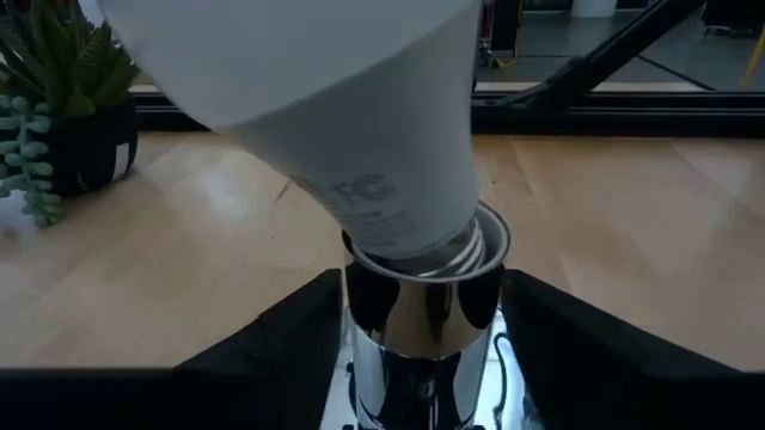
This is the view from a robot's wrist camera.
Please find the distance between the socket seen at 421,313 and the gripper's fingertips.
24 mm

